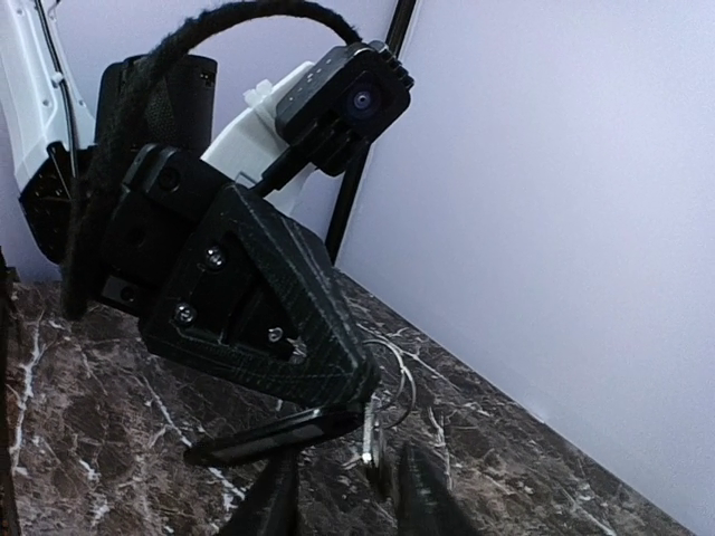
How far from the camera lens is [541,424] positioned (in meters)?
0.555

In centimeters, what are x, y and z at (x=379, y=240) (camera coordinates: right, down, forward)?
(7.5, -6.4, 87.0)

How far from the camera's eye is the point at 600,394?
519 millimetres

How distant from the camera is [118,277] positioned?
121mm

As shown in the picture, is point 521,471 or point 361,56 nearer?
point 361,56

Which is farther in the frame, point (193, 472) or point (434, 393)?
point (434, 393)

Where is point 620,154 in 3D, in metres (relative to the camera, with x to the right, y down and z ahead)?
(0.437, -0.182, 0.485)

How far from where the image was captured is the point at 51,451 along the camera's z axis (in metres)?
0.271

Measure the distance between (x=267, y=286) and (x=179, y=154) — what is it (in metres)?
0.053

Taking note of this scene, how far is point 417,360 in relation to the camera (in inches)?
25.69

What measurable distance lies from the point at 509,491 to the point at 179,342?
47.7 cm

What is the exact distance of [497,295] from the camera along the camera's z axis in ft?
2.182

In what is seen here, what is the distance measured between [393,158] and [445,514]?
0.831 meters

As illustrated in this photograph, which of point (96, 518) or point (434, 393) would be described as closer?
point (96, 518)

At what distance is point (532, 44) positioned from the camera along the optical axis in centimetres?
56.8

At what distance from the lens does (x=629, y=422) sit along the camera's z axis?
0.475 meters

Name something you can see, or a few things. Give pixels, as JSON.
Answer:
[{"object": "small silvery key", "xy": [371, 437]}, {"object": "thin metal keyring", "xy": [403, 375]}]

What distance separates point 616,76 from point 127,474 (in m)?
0.853
